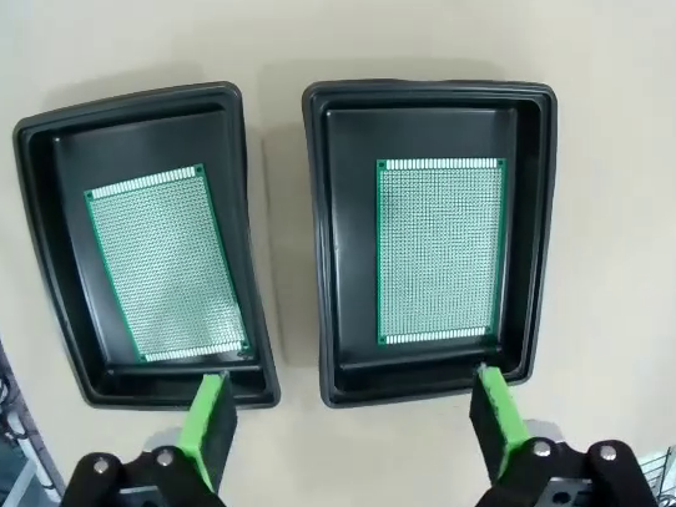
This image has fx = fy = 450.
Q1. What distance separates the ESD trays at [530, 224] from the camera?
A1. about 24.6 centimeters

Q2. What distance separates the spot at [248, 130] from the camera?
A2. about 24.2 centimeters

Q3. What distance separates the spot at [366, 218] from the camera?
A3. about 26.1 centimeters

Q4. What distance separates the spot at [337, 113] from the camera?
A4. about 23.8 centimeters

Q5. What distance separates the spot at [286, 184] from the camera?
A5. about 25.4 centimeters

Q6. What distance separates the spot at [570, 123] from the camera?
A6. about 25.2 centimeters

